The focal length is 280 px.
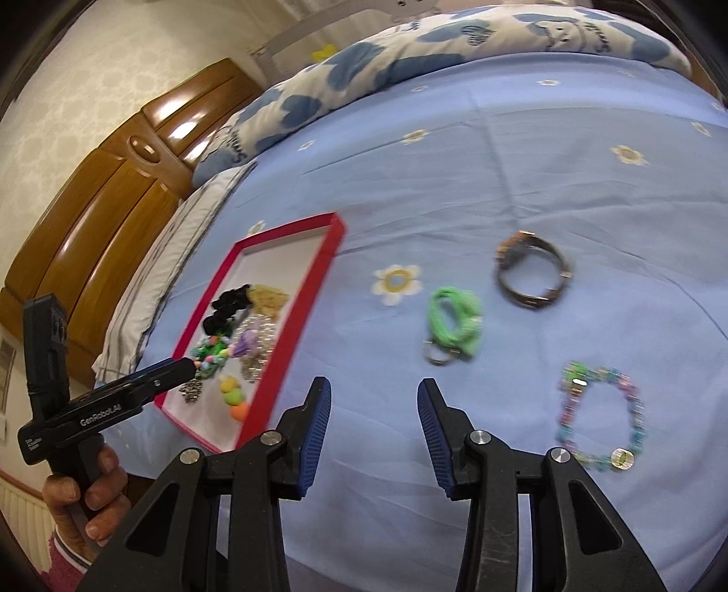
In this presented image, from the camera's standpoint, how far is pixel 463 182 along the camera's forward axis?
280 mm

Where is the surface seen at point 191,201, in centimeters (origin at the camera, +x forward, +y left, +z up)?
(74.7, 60.2, 37.4)

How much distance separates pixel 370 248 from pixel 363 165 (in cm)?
20.6

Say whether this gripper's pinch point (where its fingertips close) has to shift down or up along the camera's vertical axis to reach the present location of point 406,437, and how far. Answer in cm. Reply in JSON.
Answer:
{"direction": "down", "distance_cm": 4.4}

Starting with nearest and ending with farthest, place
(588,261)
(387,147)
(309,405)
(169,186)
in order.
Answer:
(309,405), (588,261), (387,147), (169,186)

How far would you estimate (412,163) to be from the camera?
0.347 m

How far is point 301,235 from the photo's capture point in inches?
14.30

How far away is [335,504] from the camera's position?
6.17 inches

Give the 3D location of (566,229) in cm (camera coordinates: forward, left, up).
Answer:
(19.2, -17.0, 7.2)

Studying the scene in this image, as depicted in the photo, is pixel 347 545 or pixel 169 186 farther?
pixel 169 186

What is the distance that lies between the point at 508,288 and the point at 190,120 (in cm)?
149.0

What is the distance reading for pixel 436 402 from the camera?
0.326ft

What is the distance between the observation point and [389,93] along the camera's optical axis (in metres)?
0.604

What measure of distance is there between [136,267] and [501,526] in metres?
1.148

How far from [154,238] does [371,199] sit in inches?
37.75

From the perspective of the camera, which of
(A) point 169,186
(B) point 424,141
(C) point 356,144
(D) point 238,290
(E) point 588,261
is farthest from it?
(A) point 169,186

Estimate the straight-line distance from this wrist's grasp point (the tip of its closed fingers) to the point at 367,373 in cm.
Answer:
8.0

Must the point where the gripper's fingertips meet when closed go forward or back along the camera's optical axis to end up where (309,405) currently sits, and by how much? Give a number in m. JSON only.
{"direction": "back", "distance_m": 0.030}

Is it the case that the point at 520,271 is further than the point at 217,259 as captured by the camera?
No

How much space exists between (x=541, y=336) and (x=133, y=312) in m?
0.748

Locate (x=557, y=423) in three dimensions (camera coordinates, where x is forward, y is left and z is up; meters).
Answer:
(0.127, -0.109, -0.065)

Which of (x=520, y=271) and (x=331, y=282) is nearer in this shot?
(x=520, y=271)

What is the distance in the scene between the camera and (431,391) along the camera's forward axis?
108 mm

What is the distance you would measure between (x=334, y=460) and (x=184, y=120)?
1.487 meters

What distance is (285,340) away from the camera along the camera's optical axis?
24.4cm

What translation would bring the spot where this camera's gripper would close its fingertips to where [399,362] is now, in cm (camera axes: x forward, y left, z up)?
(7.3, -2.0, 0.0)

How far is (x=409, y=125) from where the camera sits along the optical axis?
16.69 inches
